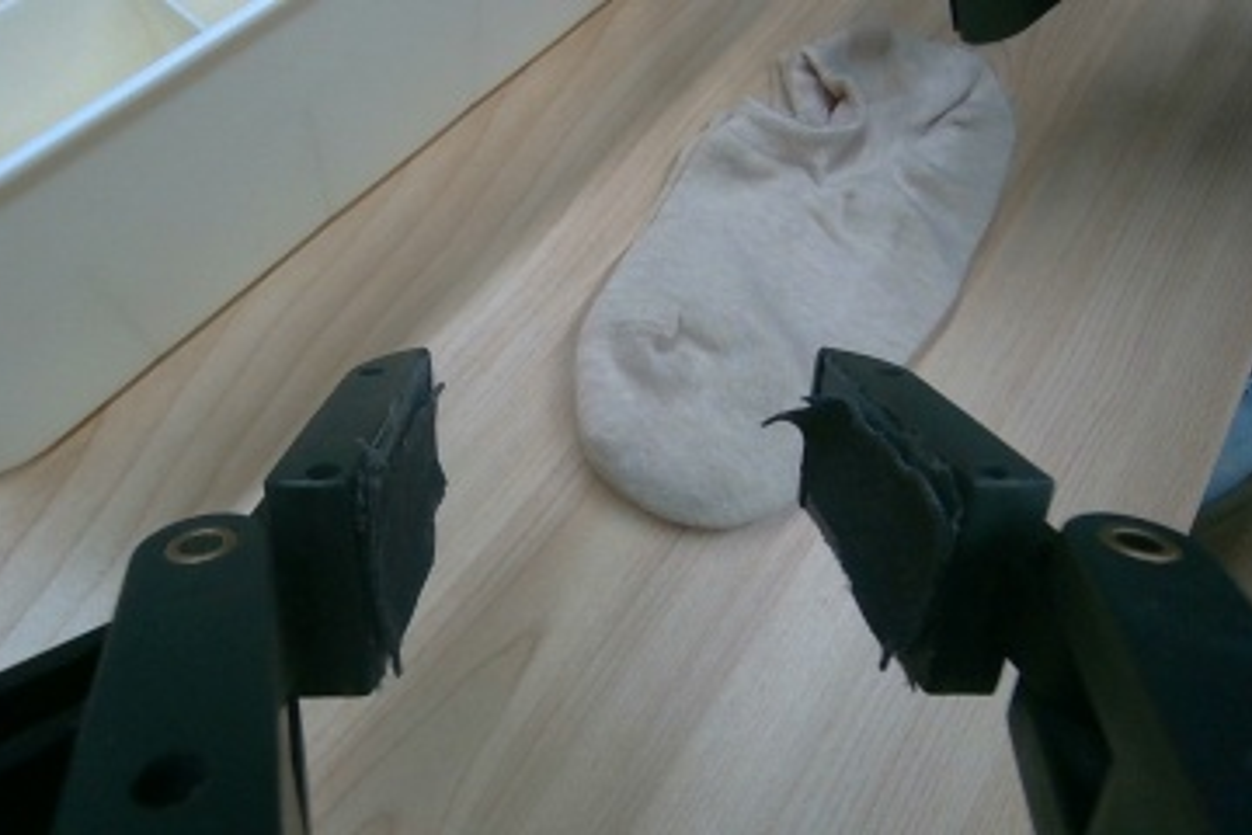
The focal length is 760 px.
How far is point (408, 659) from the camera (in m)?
0.170
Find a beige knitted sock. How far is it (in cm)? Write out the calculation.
Pixel: (801, 252)
Opposite edges: (669, 194), (915, 346)
Size in the image = √((915 − 669)² + (346 − 194)²) = 289 px
Actual size ≈ 8.4 cm
Depth = focal length × actual size ÷ size in the image = 760 × 8.4 ÷ 289 = 22.1 cm
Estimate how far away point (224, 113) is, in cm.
14.7
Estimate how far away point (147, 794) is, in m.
0.050
